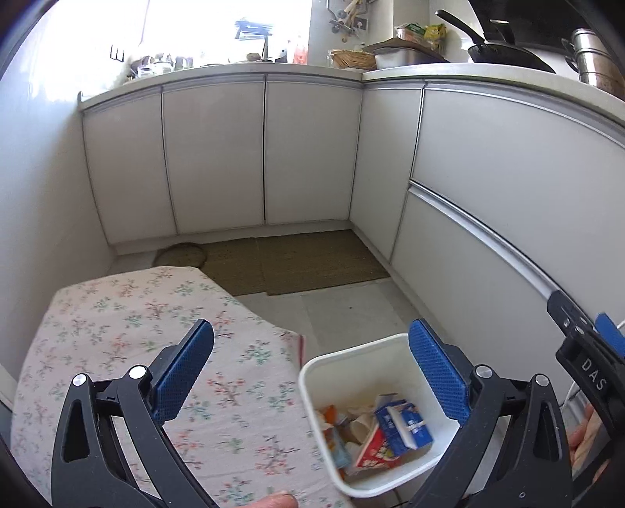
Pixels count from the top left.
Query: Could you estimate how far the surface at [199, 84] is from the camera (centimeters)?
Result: 63.7 cm
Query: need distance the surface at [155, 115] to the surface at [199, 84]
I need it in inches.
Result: 7.9 in
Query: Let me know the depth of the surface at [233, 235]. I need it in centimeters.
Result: 104.8 cm
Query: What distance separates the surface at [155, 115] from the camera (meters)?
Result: 0.643 m
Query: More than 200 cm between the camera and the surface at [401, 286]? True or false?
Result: false
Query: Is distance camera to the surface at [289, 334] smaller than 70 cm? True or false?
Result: true
